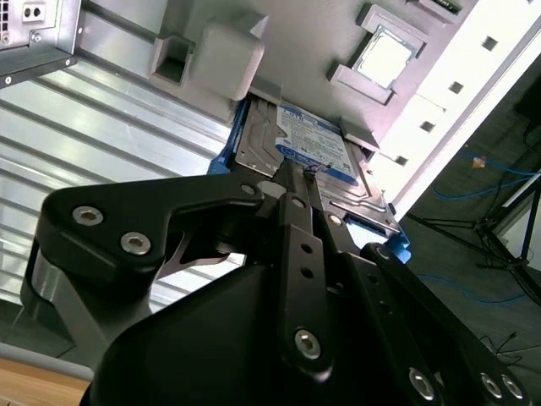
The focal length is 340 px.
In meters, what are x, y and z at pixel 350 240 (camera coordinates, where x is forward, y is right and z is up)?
(0.118, 0.029, -0.014)

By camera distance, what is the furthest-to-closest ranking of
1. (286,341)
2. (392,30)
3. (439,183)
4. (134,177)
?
(439,183) > (134,177) > (392,30) > (286,341)

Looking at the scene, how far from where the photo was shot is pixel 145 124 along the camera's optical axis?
320 millimetres

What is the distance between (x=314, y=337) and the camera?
6.7 centimetres

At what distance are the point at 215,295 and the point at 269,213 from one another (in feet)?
0.149

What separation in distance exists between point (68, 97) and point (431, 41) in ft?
1.056

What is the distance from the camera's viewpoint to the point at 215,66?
153mm

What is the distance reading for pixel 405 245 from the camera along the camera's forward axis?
185mm

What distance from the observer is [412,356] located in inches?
2.78

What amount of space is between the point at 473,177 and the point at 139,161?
4.023 ft

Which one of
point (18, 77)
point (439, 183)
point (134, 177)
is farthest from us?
point (439, 183)

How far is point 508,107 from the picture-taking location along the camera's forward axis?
3.501ft

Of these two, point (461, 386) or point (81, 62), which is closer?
point (461, 386)

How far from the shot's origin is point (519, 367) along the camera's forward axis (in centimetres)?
175.6

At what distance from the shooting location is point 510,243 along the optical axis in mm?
1212

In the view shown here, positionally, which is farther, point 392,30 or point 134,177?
point 134,177

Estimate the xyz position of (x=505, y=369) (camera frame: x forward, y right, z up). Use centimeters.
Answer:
(8.5, 6.0, -4.3)

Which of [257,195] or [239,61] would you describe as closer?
[257,195]

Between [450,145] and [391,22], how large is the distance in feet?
0.442

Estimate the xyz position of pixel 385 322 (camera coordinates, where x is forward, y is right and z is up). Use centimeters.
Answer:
(7.7, 2.7, -2.8)

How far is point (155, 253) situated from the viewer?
7.3 centimetres

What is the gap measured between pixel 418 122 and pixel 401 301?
25.0 cm

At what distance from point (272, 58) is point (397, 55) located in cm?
10.0
